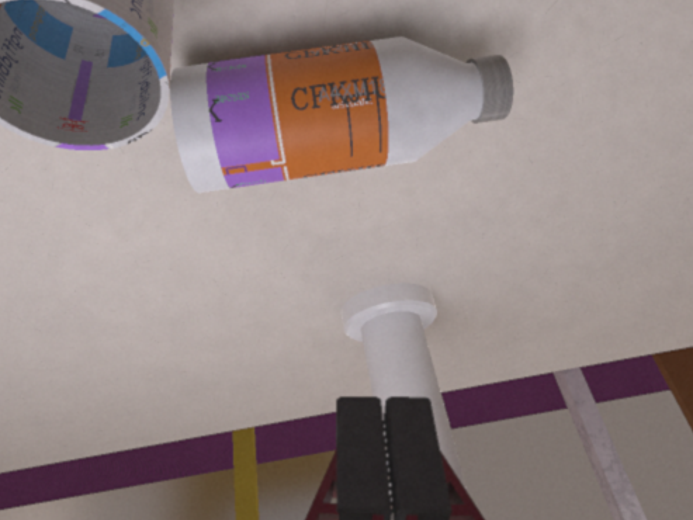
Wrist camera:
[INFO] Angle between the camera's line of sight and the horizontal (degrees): 30
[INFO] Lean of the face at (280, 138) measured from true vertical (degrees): 63
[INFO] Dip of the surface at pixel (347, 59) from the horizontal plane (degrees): 89
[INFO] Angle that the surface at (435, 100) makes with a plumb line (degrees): 43
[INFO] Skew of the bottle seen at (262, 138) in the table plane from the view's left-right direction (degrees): 1
